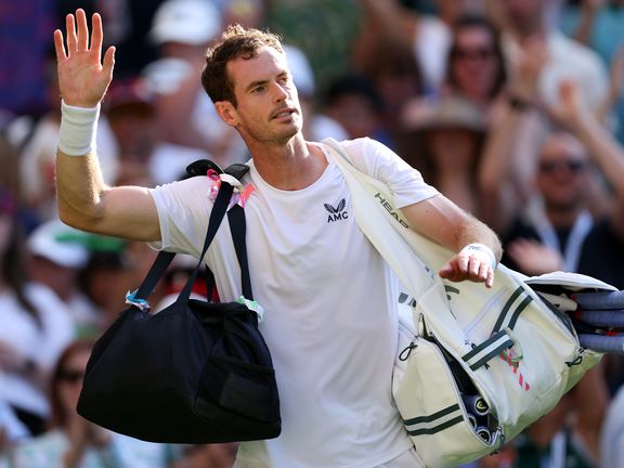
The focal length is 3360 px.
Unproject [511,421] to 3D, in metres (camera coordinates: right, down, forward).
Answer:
(0.68, 0.64, 11.50)

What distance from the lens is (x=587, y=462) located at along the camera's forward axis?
54.8 ft

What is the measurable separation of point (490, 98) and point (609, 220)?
2.28 metres

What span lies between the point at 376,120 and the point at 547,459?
586cm

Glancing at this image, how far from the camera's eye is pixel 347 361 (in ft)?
38.4

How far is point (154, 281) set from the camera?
11.5m

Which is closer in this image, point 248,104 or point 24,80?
point 248,104

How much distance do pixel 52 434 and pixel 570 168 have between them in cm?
337

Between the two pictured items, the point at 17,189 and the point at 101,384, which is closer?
the point at 101,384

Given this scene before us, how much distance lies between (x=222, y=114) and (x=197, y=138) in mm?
9501

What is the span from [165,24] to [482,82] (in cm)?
273

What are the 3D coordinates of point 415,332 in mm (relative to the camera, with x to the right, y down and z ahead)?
(372, 352, 12080)

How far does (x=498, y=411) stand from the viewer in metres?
11.4

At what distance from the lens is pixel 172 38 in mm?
22277

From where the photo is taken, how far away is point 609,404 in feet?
56.9

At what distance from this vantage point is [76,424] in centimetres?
1735

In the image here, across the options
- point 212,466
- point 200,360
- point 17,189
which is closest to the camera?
point 200,360

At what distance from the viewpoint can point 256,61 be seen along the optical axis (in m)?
11.7

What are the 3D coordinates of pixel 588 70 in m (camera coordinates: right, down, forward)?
(1.74, -1.02, 21.15)

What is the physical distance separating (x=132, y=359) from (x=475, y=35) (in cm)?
966

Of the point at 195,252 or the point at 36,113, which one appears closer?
the point at 195,252

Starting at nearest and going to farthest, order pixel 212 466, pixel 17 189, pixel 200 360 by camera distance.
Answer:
pixel 200 360 → pixel 212 466 → pixel 17 189

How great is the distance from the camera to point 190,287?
1139 cm
